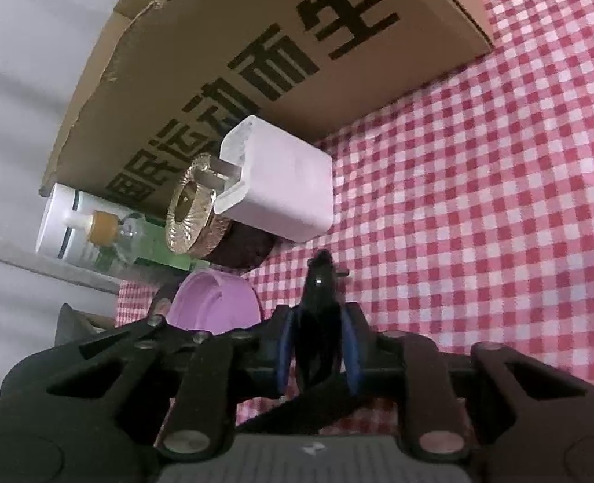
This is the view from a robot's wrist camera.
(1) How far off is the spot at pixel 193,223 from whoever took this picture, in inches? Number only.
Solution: 8.2
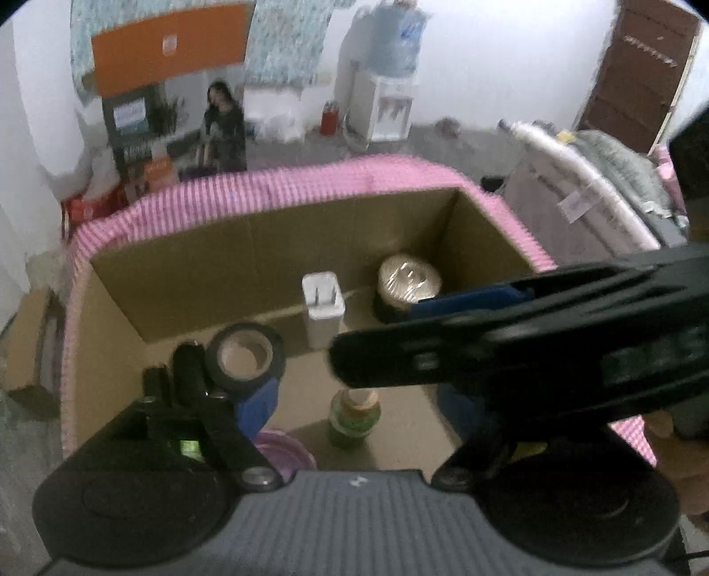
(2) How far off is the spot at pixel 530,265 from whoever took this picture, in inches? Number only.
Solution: 8.6
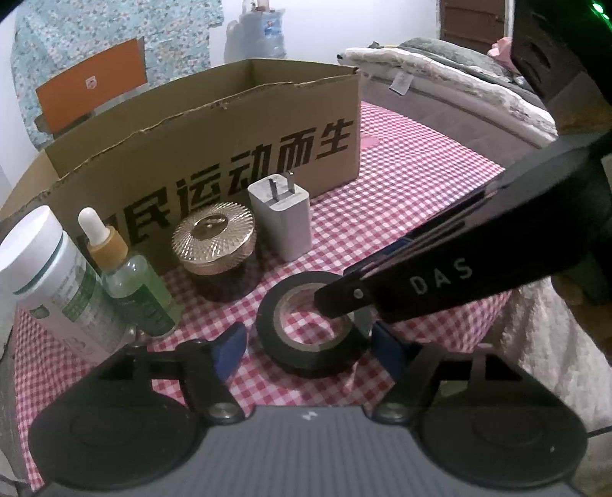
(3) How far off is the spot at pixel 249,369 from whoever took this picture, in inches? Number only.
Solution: 6.0
